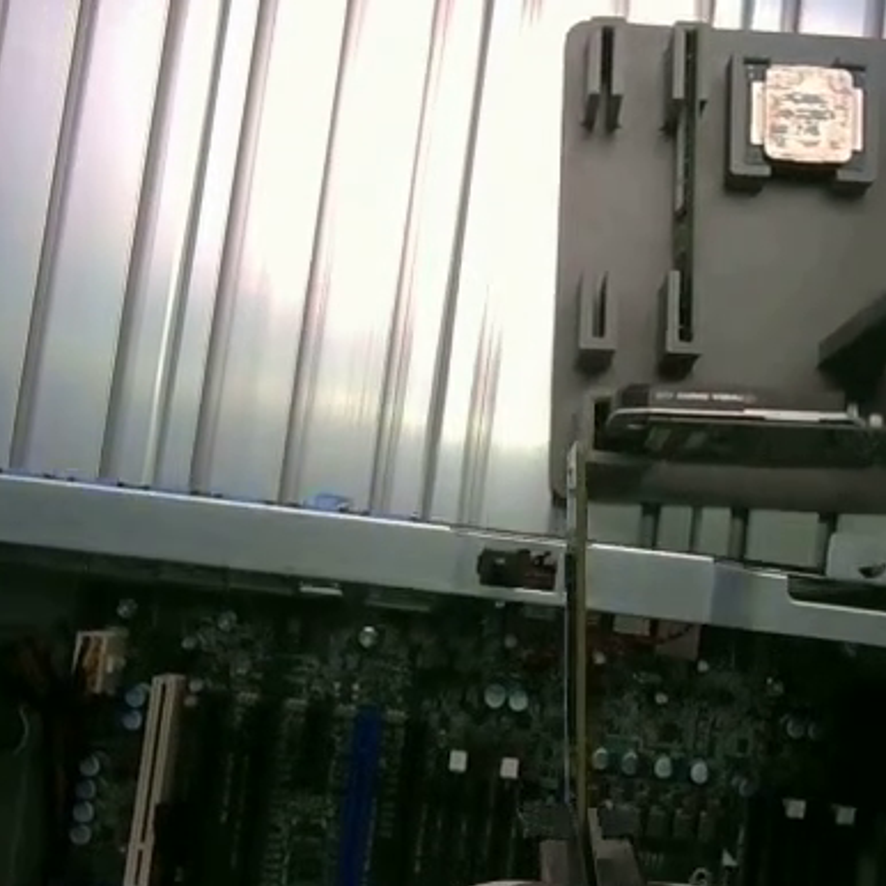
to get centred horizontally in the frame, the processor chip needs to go left.
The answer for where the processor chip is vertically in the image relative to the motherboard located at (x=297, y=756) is up.
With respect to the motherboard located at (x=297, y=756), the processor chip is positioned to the right in the frame.
